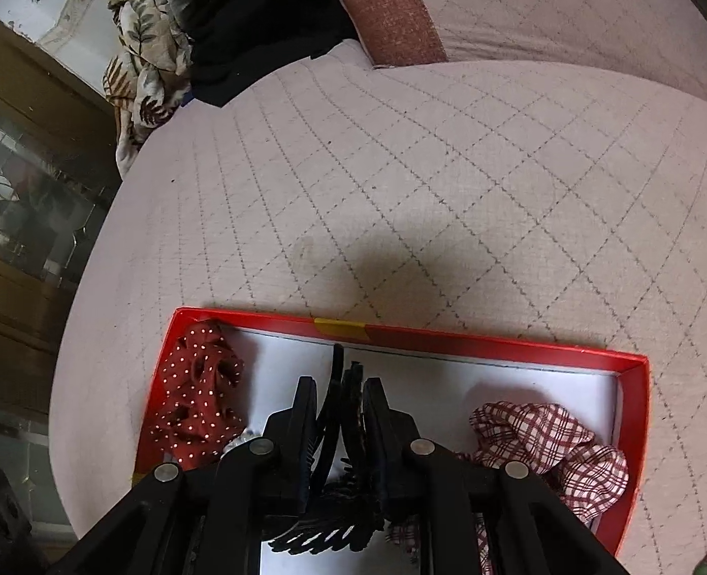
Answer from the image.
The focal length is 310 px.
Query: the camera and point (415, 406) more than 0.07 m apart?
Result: Yes.
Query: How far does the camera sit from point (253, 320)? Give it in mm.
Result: 161 mm.
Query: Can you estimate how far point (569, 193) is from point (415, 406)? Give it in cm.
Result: 14.5 cm.
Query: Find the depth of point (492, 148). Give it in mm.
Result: 175 mm.
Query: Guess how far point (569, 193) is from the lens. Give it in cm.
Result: 14.2 cm.
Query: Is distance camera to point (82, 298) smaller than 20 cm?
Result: No.
